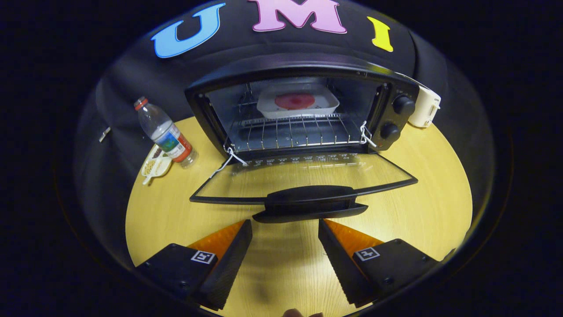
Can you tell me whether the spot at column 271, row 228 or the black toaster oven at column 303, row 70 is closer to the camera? black toaster oven at column 303, row 70
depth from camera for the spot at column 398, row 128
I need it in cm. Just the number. 18.3
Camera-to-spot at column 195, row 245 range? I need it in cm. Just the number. 8.0
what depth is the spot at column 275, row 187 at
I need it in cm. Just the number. 23.6
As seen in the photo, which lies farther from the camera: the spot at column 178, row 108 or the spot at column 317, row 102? spot at column 178, row 108
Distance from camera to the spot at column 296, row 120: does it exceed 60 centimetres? no
